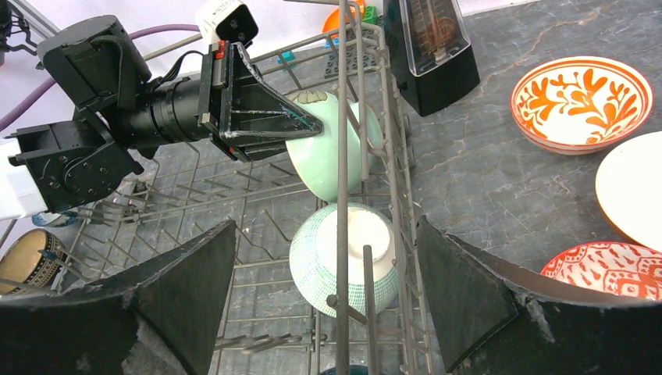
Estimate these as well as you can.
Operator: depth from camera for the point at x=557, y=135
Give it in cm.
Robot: Estimated at 36.2 centimetres.
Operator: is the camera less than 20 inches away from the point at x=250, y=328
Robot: Yep.
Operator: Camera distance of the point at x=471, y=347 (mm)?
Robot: About 91 millimetres.
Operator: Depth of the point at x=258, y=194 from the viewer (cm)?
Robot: I'd say 50.4 centimetres.
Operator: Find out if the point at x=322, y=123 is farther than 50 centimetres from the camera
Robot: Nope.
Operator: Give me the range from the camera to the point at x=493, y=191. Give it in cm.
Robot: Approximately 37.3 centimetres.
